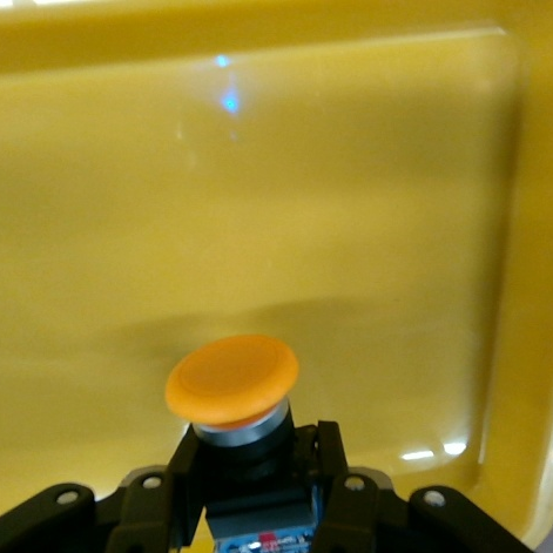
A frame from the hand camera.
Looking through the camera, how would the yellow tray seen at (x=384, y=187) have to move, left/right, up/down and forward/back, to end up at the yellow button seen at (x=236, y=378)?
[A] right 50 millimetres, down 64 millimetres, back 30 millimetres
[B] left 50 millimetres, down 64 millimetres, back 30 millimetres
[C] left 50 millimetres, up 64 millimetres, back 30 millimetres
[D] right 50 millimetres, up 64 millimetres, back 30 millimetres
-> [B] left 50 millimetres, down 64 millimetres, back 30 millimetres
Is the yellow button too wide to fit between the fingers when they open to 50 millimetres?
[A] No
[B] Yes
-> [A] No
